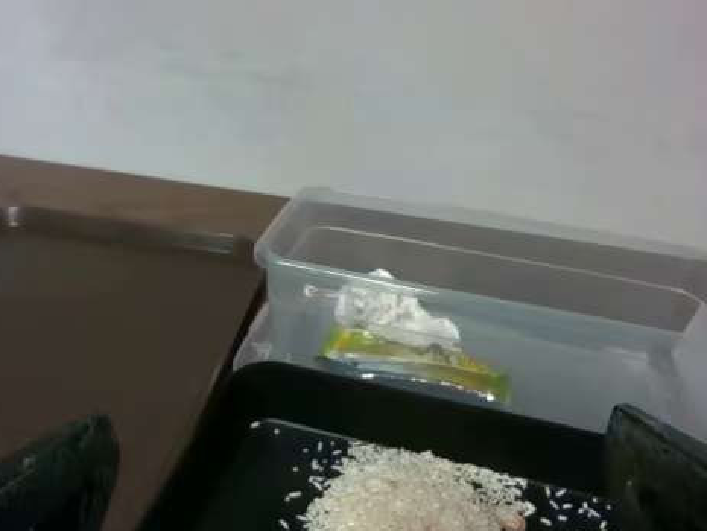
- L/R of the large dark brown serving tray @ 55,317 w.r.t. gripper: left
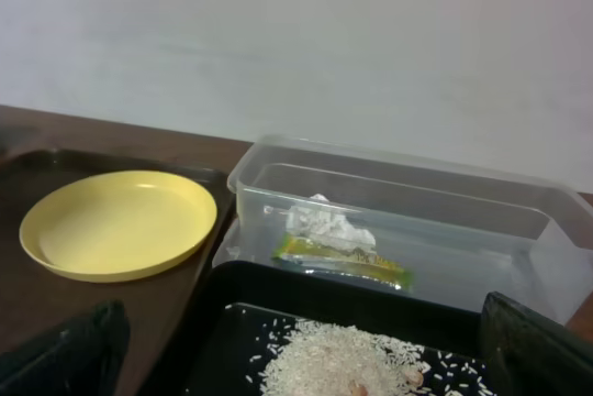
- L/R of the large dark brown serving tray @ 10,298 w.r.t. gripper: left
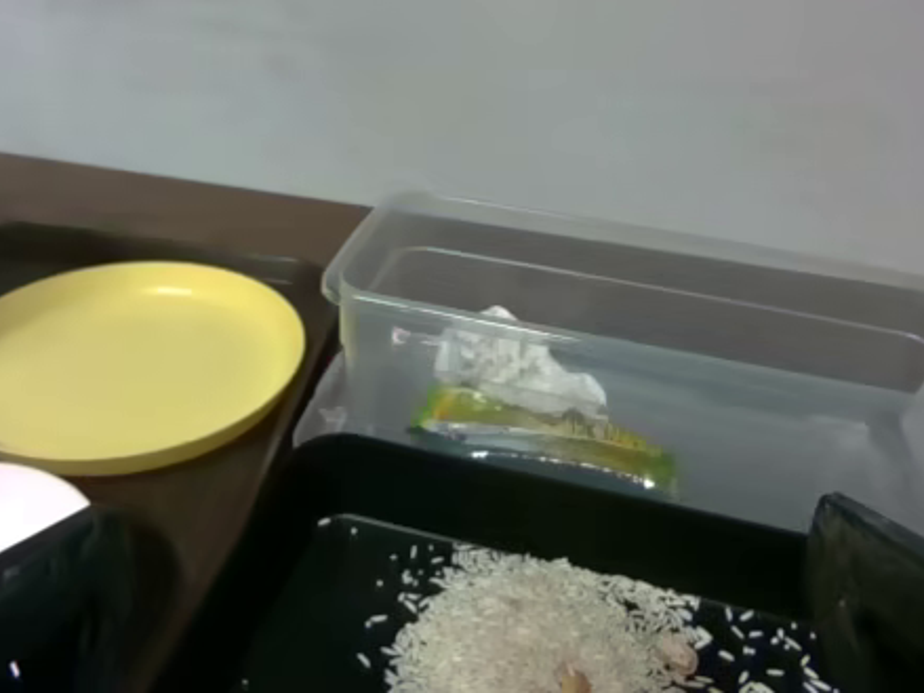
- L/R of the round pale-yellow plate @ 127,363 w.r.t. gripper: left
